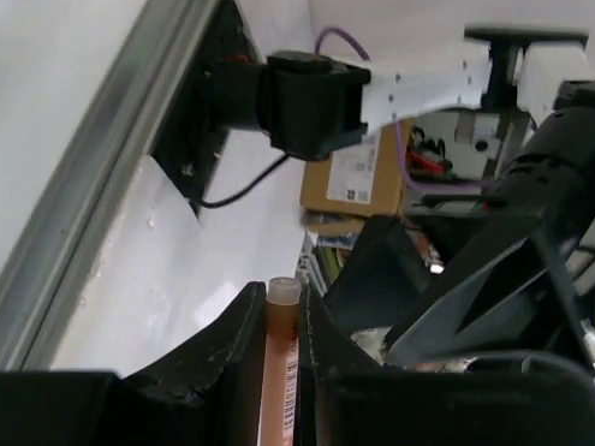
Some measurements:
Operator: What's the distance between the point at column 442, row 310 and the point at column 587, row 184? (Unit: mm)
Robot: 128
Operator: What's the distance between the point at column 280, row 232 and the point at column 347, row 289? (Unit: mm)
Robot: 522
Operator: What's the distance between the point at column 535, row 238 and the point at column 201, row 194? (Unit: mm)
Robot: 345
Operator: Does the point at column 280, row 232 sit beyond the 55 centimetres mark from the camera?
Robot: yes
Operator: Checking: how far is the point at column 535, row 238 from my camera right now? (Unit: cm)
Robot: 19.1
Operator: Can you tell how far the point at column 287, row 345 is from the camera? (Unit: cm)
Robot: 13.8
